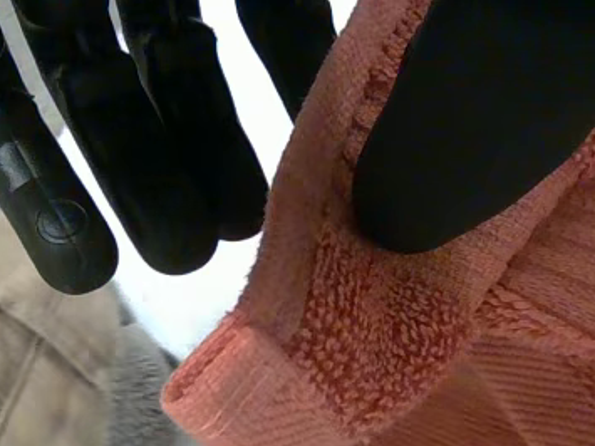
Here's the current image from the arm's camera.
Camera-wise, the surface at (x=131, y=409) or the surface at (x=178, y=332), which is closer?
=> The surface at (x=131, y=409).
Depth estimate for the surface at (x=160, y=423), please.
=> 8.4 inches.
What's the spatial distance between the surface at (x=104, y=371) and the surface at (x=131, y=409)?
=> 0.8 inches.
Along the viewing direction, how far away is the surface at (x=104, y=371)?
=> 9.0 inches.
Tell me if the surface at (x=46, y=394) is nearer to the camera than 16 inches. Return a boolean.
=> True
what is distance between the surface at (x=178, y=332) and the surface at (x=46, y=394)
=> 3.9 inches.
